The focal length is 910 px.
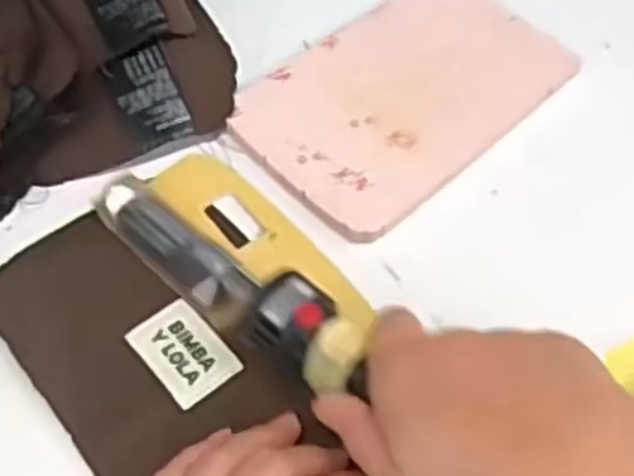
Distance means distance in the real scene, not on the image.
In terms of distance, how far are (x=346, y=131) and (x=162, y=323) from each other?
5.83 inches

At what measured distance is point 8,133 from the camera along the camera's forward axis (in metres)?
0.44

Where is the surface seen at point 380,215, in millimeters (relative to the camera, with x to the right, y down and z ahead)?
(31, -11, 461)

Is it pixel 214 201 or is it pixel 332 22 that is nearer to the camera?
pixel 214 201

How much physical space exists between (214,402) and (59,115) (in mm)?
168

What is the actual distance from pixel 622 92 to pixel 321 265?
206 mm

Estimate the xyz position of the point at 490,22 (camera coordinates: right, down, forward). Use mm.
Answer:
(98, -122, 535)

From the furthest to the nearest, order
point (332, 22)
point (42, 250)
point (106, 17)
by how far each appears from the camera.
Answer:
point (332, 22) → point (106, 17) → point (42, 250)

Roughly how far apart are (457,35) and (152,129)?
0.18 meters

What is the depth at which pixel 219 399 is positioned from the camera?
408 mm

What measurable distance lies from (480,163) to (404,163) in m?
0.04

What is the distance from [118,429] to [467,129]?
0.784 feet

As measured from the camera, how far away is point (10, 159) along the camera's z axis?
0.45 metres

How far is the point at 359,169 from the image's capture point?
1.565 feet

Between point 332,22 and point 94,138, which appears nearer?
point 94,138

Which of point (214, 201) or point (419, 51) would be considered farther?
point (419, 51)

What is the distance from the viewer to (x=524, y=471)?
0.29 metres

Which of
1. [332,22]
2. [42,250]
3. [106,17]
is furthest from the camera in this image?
[332,22]

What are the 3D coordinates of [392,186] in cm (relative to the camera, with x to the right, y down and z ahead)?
(3.8, -2.6, 47.2)

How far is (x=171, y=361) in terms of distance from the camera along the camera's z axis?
0.41 metres

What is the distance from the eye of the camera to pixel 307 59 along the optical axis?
0.52 m

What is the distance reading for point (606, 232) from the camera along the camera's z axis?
1.553 ft

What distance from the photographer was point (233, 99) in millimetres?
504
